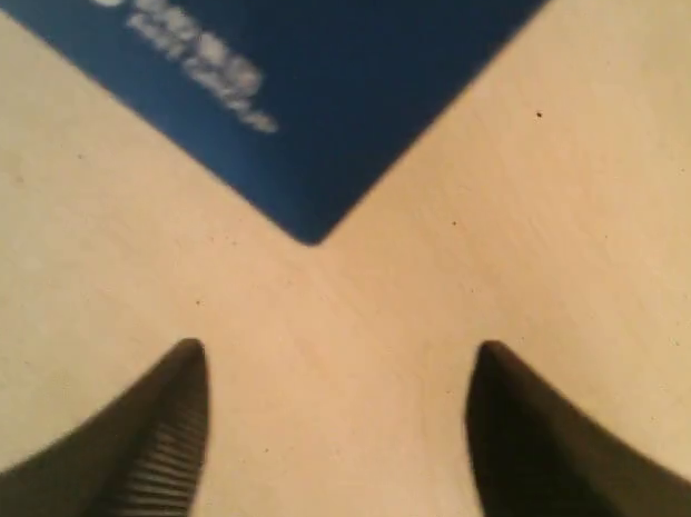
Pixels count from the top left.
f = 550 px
(1) How much distance separates the camera from the point at (x=220, y=189)?
[A] 39.3 centimeters
[B] 25.7 centimeters
[C] 60.2 centimeters
[D] 16.8 centimeters
Solution: D
(2) Depth of the point at (x=394, y=457) from the viewer?
[A] 5.3 centimeters
[B] 19.6 centimeters
[C] 10.2 centimeters
[D] 37.5 centimeters
Solution: B
(3) Give me the depth of the point at (x=535, y=461).
[A] 2.7 centimeters
[B] 1.6 centimeters
[C] 7.7 centimeters
[D] 4.6 centimeters
Solution: C
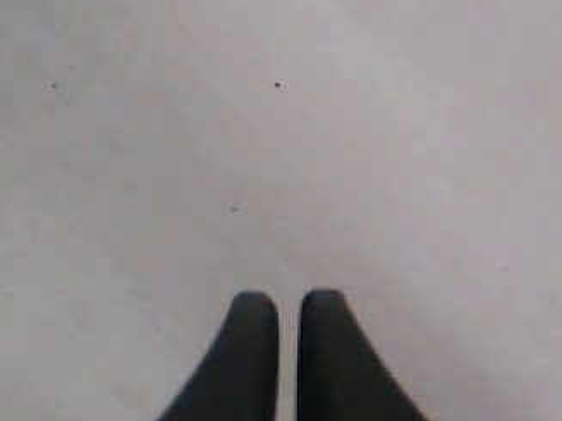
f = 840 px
(4) How much distance separates the camera from the point at (x=213, y=47)?
[A] 15.1 centimeters
[B] 26.6 centimeters
Solution: B
(5) Depth of the point at (x=494, y=342) from the viewer?
[A] 28.2 centimeters
[B] 19.7 centimeters
Solution: A
(6) Give me the depth of the point at (x=277, y=45).
[A] 56.6 centimeters
[B] 26.8 centimeters
Solution: B
